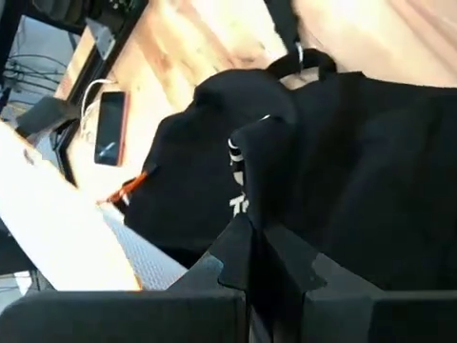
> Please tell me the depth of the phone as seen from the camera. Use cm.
approximately 61.3 cm
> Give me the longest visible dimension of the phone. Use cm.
approximately 14.4 cm
